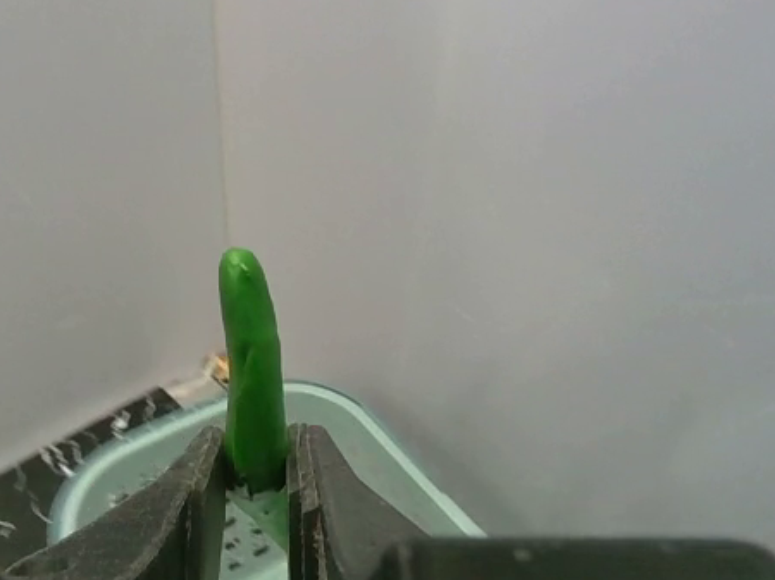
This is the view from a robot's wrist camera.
<question>Operator question: is the pale-teal slotted basket at x=338, y=412 on the right of the gripper?</question>
<answer>yes</answer>
<question>Is the slim green plastic pod at x=245, y=348 inside 1.7 centimetres of the manipulator's finger tips?</question>
<answer>no</answer>
<question>How far away from the viewer does the pale-teal slotted basket at x=338, y=412 sit? Roughly is fine. Say it as you would aloud.</question>
<answer>forty-three centimetres</answer>
